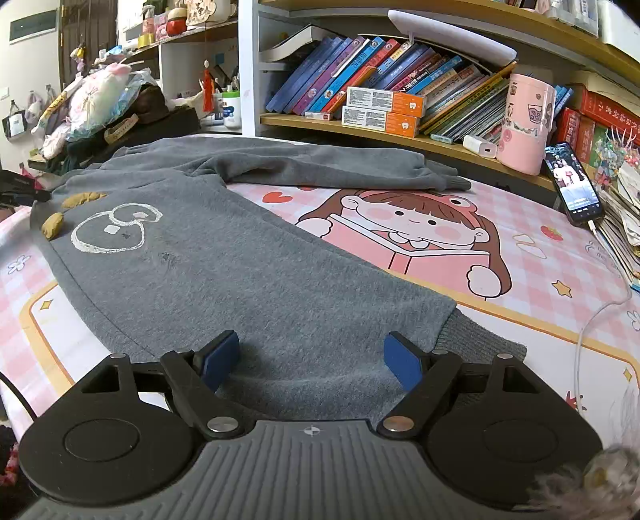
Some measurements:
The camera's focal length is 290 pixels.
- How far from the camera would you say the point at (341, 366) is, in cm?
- About 13.5 centimeters
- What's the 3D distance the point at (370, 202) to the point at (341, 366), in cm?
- About 23.5 centimeters
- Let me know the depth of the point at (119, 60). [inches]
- About 29.8 inches
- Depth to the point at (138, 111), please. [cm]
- About 57.9 centimeters
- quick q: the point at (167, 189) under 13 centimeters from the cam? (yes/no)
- No
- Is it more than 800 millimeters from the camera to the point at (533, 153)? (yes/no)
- No
